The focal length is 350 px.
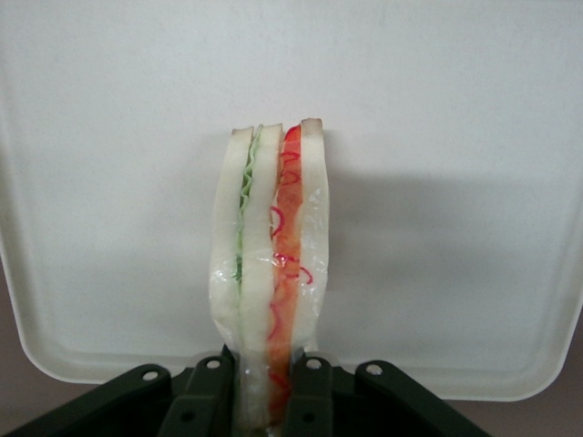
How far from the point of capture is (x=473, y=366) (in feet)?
0.84

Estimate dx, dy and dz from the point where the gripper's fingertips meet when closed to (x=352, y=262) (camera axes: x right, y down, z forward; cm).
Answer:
(5.1, -2.6, 7.0)

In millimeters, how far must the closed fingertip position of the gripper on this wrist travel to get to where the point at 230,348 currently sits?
42

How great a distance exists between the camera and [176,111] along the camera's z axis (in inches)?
8.18

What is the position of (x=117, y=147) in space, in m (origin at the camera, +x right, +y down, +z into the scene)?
(-0.108, -0.047, 0.215)

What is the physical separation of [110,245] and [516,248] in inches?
10.51

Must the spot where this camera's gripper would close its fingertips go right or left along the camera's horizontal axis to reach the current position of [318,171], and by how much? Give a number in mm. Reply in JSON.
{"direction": "right", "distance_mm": 22}

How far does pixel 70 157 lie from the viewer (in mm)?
217

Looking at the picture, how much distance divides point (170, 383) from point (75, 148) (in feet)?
0.57

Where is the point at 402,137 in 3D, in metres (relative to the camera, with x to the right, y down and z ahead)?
(0.064, -0.051, 0.209)

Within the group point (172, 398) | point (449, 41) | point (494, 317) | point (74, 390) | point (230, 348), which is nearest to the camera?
point (172, 398)

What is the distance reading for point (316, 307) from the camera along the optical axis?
12.6 centimetres

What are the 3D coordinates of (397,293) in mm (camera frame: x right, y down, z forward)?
(70, 48, 240)

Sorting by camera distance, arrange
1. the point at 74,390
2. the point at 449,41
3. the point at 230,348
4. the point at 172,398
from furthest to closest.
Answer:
the point at 74,390, the point at 449,41, the point at 230,348, the point at 172,398

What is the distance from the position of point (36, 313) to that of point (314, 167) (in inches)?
9.18

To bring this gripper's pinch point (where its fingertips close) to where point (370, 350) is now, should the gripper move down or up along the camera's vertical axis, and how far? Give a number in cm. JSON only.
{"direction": "down", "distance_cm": 3.9}

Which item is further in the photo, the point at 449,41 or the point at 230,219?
the point at 449,41

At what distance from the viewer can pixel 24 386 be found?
10.67 inches

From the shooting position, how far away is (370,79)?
200 mm

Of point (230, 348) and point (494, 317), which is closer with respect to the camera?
point (230, 348)

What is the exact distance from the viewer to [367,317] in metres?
0.25

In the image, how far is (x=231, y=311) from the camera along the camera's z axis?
4.84 inches

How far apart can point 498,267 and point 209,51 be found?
0.23m

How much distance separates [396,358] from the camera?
0.839ft

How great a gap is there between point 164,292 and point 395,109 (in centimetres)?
19.2

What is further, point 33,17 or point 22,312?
point 22,312

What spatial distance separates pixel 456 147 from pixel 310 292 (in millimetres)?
143
